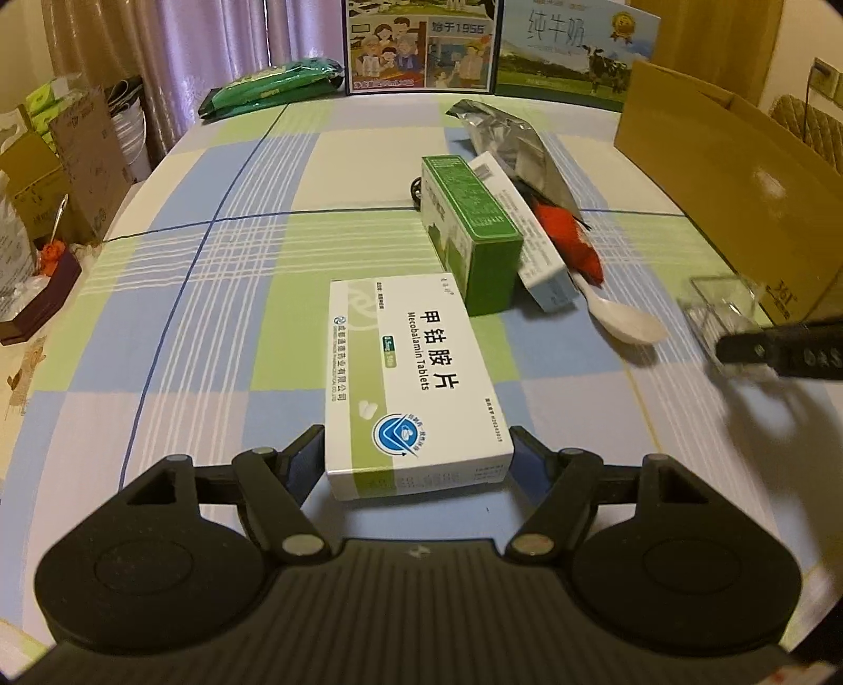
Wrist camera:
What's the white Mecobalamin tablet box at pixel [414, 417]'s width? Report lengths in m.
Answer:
0.067 meters
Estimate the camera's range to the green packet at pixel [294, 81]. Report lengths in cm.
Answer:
46.4 centimeters
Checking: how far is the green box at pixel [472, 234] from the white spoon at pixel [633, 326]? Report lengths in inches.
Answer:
4.5 inches
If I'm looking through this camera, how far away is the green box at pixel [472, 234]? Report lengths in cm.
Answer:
20.1 centimeters
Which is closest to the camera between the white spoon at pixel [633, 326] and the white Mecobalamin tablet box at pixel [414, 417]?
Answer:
the white Mecobalamin tablet box
